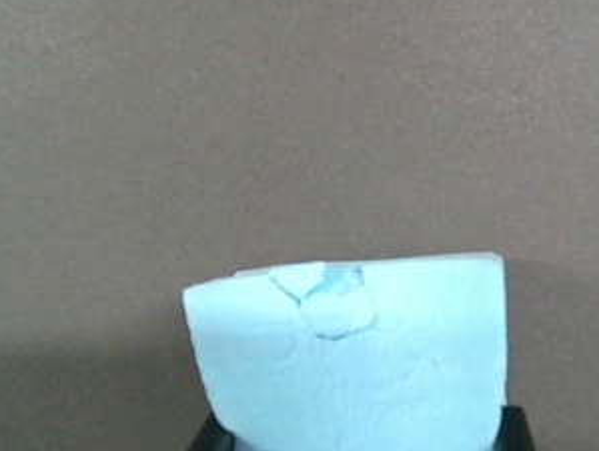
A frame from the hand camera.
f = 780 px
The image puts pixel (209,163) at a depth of 21.2 centimeters.
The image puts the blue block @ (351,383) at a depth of 16.0 centimeters.
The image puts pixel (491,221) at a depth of 20.6 centimeters.
